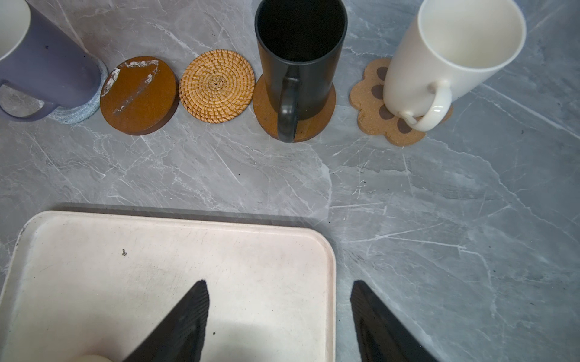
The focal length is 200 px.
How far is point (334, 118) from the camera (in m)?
0.271
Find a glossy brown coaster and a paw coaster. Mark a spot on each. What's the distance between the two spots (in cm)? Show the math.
Glossy brown coaster: pixel (139, 95), depth ≈ 28.0 cm
Paw coaster: pixel (367, 93), depth ≈ 26.8 cm
Difference in the image plane ≈ 31.0 cm
Depth difference = 28.0 - 26.8 = 1.2 cm
Total distance = √(difference in the image plane² + depth difference²) = √(31.0² + 1.2²) = 31.0 cm
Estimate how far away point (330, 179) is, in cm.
25.5
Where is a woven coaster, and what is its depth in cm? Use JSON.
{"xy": [83, 109], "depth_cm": 28.6}
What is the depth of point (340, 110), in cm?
27.3
